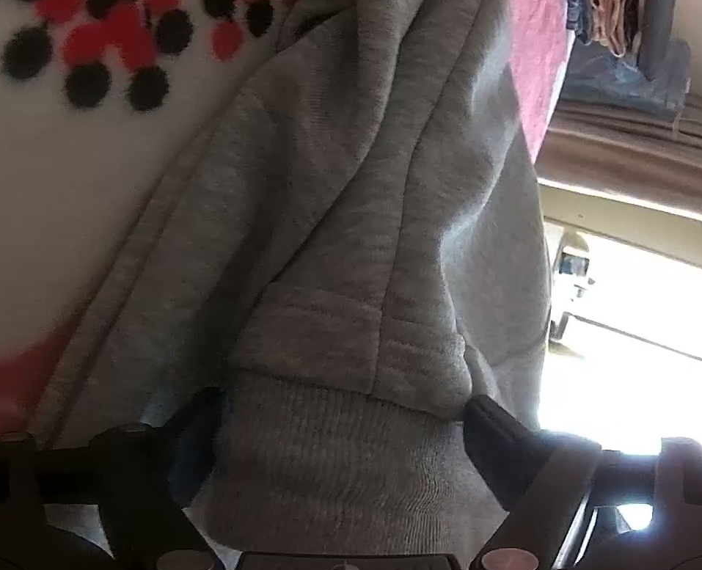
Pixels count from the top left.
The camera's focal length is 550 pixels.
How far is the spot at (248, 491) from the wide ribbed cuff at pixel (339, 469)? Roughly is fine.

0.02 metres

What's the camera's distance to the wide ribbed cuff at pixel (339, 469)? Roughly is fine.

0.11 metres

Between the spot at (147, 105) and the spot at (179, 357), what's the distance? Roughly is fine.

0.06 metres

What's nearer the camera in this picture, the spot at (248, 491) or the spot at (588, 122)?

the spot at (248, 491)

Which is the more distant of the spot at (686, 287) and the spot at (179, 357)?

the spot at (686, 287)

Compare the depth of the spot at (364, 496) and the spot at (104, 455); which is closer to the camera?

the spot at (104, 455)

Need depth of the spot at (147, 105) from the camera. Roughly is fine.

0.11 metres

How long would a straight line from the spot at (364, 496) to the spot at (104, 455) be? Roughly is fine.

0.06 metres

